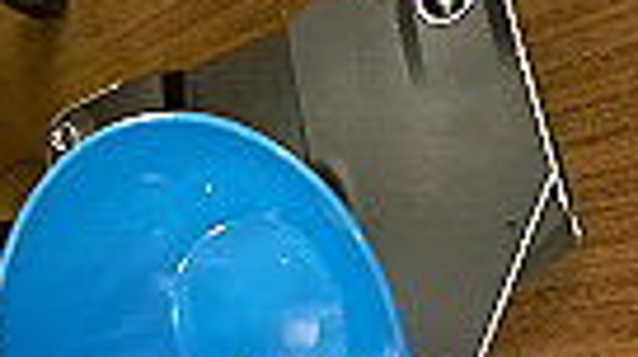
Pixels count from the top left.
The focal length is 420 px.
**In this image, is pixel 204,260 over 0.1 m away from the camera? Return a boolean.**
True

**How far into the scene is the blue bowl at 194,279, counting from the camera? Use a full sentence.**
Along the camera's viewing axis, the blue bowl at 194,279 is 0.198 m out.

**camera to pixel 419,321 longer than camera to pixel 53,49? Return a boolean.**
False

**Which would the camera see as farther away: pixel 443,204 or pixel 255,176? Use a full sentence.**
Between pixel 255,176 and pixel 443,204, the one that lies farther from the camera is pixel 443,204.

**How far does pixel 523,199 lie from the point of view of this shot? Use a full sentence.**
Pixel 523,199 has a depth from the camera of 0.370 m.

